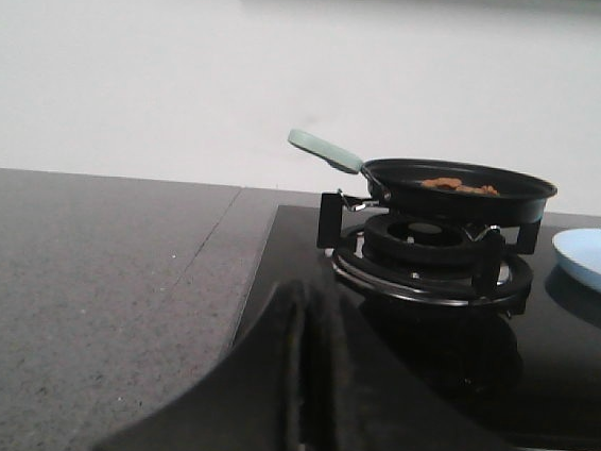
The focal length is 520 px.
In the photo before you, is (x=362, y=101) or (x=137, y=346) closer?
(x=137, y=346)

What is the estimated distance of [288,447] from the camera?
0.212 ft

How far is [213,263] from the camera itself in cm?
46.8

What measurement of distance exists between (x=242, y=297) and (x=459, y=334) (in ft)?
0.53

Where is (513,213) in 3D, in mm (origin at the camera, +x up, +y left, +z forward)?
(9, -160, 390)

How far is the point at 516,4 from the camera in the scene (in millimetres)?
658

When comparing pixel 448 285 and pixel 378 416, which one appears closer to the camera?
pixel 378 416

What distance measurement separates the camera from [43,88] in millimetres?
720

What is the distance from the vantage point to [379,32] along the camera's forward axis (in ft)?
2.23

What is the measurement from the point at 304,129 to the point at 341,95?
0.07 meters

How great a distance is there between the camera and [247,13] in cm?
67.9

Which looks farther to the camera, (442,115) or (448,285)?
(442,115)

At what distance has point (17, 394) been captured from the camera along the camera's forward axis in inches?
11.08

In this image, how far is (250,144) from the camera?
2.406 feet

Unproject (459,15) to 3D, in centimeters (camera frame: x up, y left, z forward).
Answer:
(27.4, -20.7, 66.6)

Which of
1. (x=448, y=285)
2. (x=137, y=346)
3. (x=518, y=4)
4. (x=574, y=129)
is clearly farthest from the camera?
(x=574, y=129)

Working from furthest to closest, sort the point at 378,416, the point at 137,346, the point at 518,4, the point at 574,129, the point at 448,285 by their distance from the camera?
the point at 574,129
the point at 518,4
the point at 448,285
the point at 137,346
the point at 378,416

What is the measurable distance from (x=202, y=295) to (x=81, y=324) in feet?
0.28

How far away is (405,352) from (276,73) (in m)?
0.47

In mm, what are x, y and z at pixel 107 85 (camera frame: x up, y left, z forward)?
(191, 264, 716)

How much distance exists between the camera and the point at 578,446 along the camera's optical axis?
0.26 meters

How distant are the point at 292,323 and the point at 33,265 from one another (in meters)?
0.40

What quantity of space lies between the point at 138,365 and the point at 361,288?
0.593 feet
